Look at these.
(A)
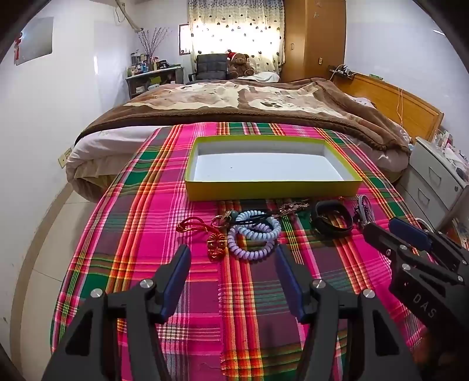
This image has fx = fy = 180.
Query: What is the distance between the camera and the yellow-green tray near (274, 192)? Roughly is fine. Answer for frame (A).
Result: Around 24 centimetres.
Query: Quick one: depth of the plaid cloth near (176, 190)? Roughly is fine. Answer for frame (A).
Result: Around 26 centimetres.
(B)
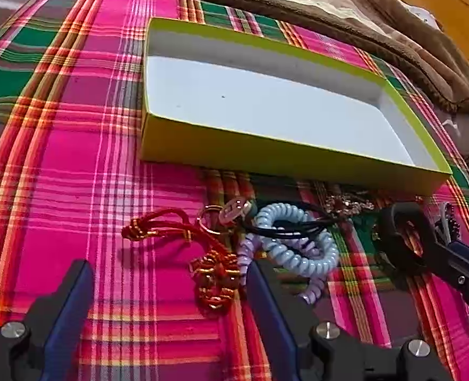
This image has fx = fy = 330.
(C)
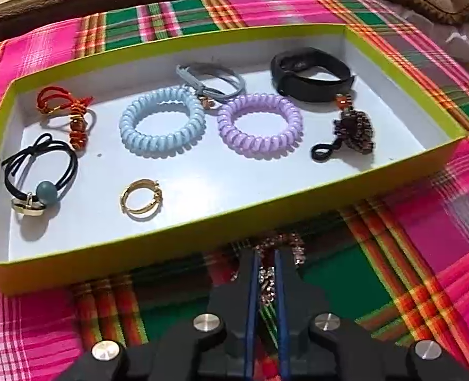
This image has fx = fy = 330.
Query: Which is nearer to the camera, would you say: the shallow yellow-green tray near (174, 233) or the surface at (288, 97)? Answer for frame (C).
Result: The shallow yellow-green tray near (174, 233).
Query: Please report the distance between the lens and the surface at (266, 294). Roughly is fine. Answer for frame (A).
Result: Around 16 centimetres.
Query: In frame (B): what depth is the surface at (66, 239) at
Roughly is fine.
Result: Around 14 centimetres.
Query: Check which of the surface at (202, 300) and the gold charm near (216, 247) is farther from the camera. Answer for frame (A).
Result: The gold charm near (216, 247).
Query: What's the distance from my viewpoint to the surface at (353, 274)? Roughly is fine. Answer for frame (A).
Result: Around 16 centimetres.
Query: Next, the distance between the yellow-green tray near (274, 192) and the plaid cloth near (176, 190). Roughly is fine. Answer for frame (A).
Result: Around 14 centimetres.
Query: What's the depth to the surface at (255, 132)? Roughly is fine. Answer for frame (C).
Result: Around 20 centimetres.
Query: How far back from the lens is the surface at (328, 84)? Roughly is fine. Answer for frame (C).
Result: Around 21 centimetres.
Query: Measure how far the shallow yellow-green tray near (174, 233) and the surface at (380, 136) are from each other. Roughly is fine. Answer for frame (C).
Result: Around 16 centimetres.
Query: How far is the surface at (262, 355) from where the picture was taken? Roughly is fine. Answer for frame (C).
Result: Around 13 centimetres.
